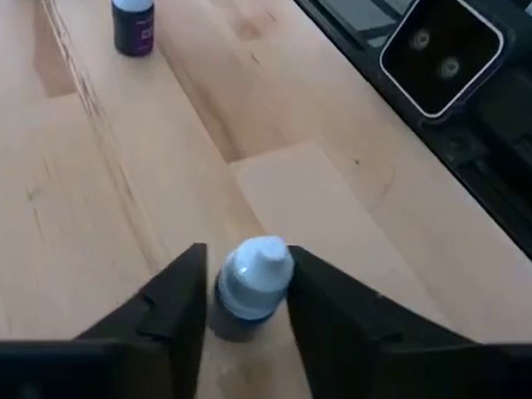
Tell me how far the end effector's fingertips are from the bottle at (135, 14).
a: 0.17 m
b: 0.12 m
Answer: b
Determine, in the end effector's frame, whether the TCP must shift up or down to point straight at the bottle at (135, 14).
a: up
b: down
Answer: a
